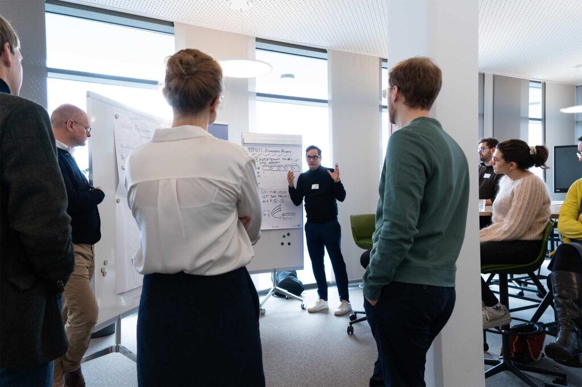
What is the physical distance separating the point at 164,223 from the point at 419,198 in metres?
0.74

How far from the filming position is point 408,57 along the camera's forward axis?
1821 mm

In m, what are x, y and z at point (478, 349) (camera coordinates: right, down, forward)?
(0.89, 0.74, 1.81)

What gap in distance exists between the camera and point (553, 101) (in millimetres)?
6816

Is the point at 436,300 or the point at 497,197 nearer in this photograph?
the point at 436,300

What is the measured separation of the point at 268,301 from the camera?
13.9 ft

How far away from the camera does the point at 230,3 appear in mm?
3697

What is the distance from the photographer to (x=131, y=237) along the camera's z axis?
2.49 meters

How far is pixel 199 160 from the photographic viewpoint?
41.4 inches

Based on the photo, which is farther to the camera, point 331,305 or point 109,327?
point 331,305

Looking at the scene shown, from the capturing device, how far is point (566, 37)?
4820 millimetres

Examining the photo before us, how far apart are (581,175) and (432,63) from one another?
5.96m

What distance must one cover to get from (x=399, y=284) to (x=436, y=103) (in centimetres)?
93

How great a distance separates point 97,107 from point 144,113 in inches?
18.4

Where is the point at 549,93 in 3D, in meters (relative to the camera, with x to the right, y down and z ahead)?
(4.61, -1.78, 6.79)

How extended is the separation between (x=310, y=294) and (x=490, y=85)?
4535mm

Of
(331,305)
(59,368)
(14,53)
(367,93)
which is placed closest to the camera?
(14,53)

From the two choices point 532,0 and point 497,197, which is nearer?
point 497,197

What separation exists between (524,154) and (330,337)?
1.95m

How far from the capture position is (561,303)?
2236 mm

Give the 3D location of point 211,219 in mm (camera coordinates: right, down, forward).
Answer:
(-222, 72, 1061)

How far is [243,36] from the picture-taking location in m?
4.55

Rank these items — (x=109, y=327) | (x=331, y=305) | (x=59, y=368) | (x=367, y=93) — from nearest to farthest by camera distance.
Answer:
1. (x=59, y=368)
2. (x=109, y=327)
3. (x=331, y=305)
4. (x=367, y=93)
